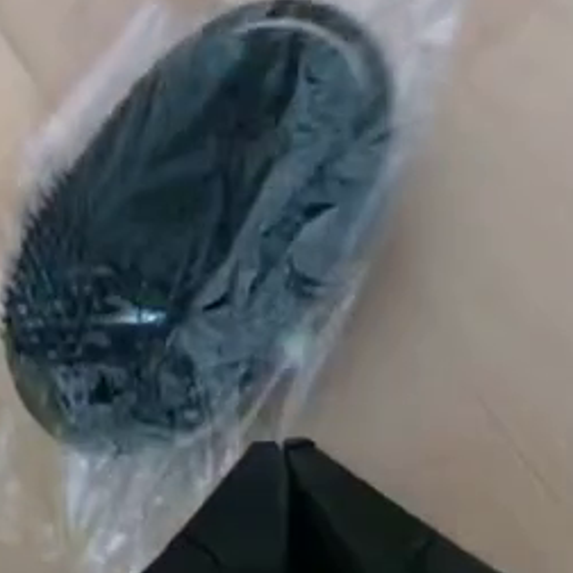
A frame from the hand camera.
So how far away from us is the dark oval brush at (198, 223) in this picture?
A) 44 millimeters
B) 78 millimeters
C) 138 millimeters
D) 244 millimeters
C
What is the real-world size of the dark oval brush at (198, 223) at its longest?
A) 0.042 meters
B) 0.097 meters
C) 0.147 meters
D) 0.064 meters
B
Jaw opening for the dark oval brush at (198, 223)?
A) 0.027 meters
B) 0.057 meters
B
